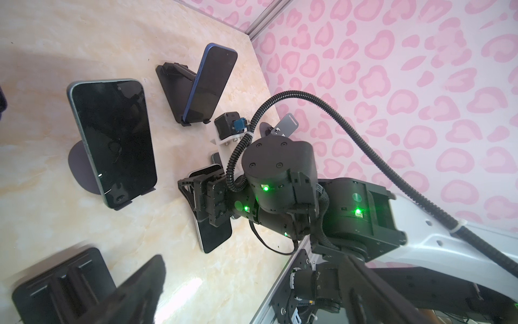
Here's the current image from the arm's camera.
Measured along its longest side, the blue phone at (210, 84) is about 14.4 centimetres.
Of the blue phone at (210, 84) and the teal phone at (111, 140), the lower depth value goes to the teal phone.
